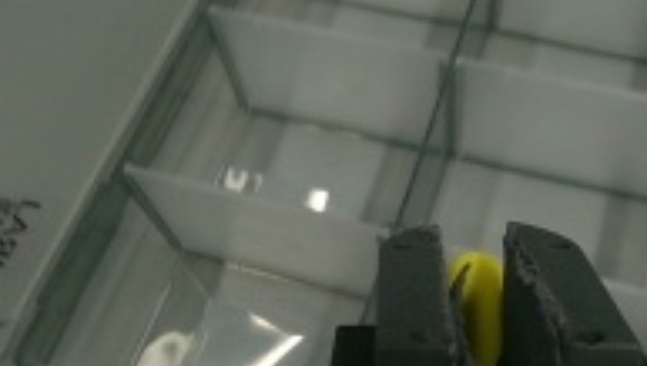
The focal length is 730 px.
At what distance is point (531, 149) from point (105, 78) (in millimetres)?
134

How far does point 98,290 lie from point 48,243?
0.03 metres

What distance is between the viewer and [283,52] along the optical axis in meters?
0.20

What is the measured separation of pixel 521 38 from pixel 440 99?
0.07m

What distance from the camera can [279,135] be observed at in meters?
0.22

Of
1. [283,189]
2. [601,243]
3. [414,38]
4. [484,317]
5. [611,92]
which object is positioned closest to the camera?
[484,317]

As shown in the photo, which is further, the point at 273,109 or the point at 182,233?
the point at 273,109

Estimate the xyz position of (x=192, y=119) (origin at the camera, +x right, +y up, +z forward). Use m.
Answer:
(-0.038, 0.019, 0.226)

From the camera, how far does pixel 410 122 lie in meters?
0.20

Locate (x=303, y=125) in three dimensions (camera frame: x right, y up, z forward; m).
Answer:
(-0.005, 0.017, 0.221)

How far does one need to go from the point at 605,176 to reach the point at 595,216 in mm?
11

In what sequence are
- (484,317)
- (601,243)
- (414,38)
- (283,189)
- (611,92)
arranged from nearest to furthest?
(484,317) < (611,92) < (601,243) < (283,189) < (414,38)

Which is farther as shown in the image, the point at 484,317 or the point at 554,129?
the point at 554,129

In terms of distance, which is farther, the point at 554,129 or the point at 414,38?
the point at 414,38

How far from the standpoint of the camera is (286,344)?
18.7cm

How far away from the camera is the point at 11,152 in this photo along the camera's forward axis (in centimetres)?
23.0

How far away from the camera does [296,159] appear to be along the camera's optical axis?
21.6 centimetres

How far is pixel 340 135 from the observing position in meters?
0.22

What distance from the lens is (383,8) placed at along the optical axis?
24.1 cm

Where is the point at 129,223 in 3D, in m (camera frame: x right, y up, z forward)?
(-0.047, -0.010, 0.184)

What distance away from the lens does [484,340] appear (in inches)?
3.51

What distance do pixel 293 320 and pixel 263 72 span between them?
6.8 cm

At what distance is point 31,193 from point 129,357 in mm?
62
